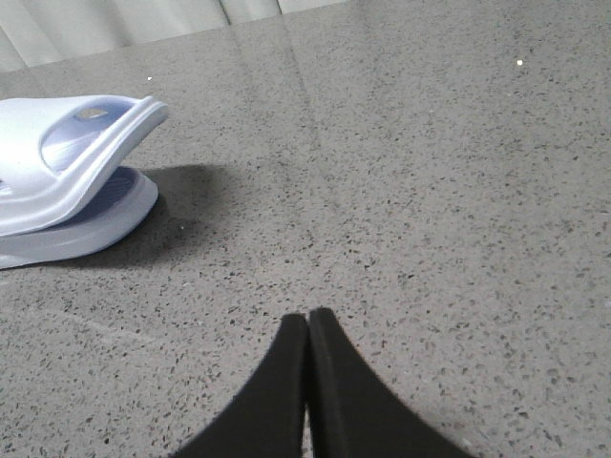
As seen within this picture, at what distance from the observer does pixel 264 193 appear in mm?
306

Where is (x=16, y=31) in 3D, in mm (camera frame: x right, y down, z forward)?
(-457, -293, 735)

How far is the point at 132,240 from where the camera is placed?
1.015 feet

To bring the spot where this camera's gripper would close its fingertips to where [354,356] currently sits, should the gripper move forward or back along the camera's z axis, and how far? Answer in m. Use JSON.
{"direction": "back", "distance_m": 0.028}

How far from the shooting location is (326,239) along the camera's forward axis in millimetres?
257

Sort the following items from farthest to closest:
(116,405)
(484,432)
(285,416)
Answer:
(116,405) > (484,432) > (285,416)

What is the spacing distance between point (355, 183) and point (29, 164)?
17.7cm

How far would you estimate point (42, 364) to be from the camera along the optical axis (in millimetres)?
248

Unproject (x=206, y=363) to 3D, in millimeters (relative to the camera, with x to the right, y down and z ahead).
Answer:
(-48, 67, 219)

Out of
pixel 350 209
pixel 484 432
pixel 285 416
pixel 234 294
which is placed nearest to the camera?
pixel 285 416

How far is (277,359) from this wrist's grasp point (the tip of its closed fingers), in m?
0.029

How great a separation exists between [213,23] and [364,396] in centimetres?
63.6

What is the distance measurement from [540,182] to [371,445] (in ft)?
0.712

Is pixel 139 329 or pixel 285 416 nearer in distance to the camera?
pixel 285 416

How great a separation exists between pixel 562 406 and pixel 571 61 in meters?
0.248

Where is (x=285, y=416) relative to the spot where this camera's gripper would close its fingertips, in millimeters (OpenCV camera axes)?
(-4, -2, -47)

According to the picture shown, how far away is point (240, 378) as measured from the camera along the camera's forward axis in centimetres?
20.7

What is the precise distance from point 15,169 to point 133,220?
7.3 centimetres

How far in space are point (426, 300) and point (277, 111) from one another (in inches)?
9.15

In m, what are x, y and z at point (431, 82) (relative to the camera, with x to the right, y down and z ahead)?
(0.092, -0.102, 0.350)

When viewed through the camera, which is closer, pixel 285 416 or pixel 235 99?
pixel 285 416

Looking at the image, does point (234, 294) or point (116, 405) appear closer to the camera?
point (116, 405)

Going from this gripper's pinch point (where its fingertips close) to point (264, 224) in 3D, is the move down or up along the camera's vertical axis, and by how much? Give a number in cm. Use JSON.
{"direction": "up", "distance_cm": 2.9}

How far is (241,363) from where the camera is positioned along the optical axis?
213mm

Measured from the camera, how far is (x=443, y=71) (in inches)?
14.08

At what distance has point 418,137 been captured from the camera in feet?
0.995

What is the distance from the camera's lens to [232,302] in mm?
242
